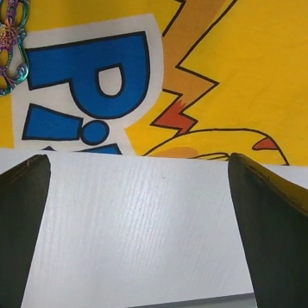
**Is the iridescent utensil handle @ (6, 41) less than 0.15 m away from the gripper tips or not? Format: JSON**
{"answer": true}

